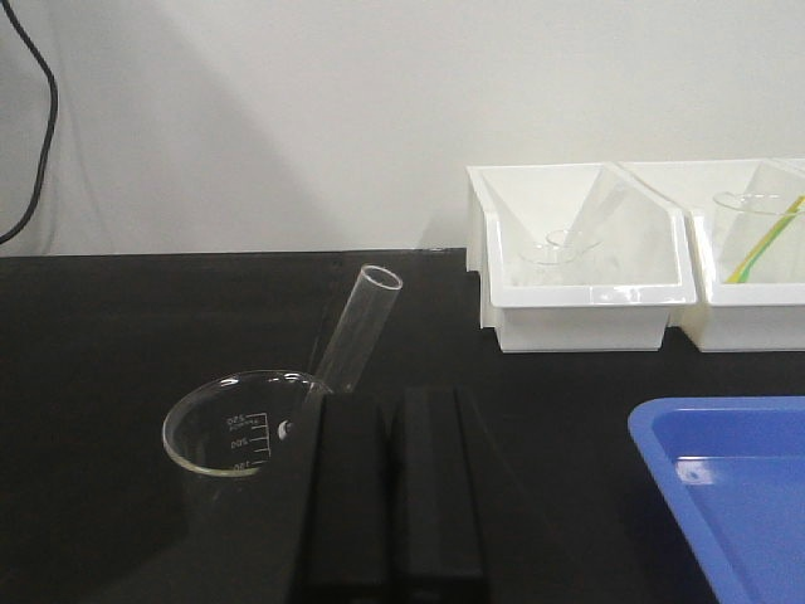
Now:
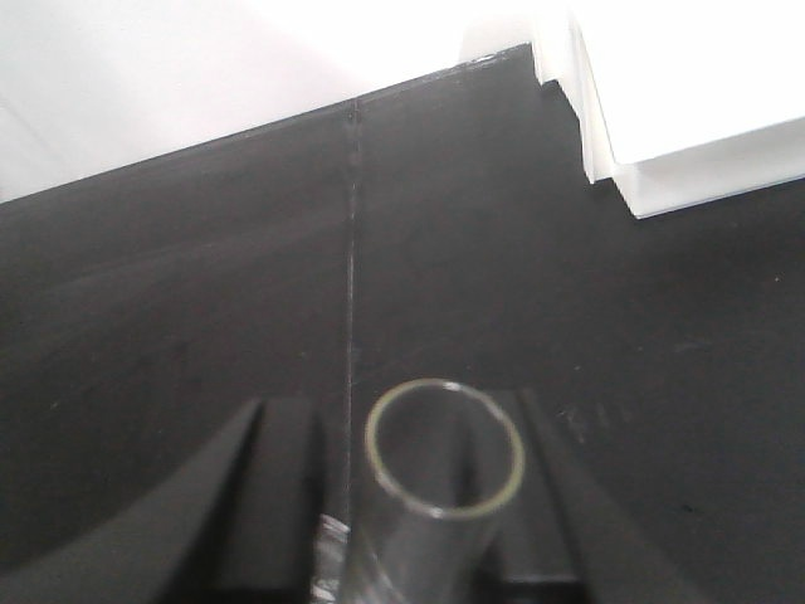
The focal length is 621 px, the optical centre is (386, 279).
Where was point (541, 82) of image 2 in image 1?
[467, 270]
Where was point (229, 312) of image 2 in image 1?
[224, 353]
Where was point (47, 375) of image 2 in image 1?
[77, 365]
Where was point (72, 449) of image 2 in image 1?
[94, 407]
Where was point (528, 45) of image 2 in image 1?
[465, 248]
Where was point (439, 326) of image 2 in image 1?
[367, 383]
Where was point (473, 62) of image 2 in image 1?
[427, 250]
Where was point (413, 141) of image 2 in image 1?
hidden
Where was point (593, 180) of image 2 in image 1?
[482, 326]
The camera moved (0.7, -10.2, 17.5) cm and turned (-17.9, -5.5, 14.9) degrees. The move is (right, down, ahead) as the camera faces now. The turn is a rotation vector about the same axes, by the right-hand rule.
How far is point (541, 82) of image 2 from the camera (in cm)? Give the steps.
Same point in image 1: (467, 270)
Lens distortion: small
Without the rotation = (467, 270) rotated by (17.9, 5.5, -14.9) degrees = (503, 37)
Parallax in y = 37 - 82 = -45 px
Pixels from centre = 37 - 279 = -242 px
Depth = (focal length × move down - pixels from centre × move ahead) / parallax = (621 × (-10.2) - (-242) × 17.5) / (-45) = (-6334.2 - (-4235)) / (-45) = -2099.2 / (-45) = 46.6 cm
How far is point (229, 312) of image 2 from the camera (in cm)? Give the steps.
Same point in image 1: (224, 353)
Lens distortion: small
Without the rotation = (224, 353) rotated by (17.9, 5.5, -14.9) degrees = (285, 191)
Parallax in y = 191 - 312 = -121 px
Pixels from centre = 191 - 279 = -88 px
Depth = (focal length × move down - pixels from centre × move ahead) / parallax = (621 × (-10.2) - (-88) × 17.5) / (-121) = (-6334.2 - (-1540)) / (-121) = -4794.2 / (-121) = 39.6 cm
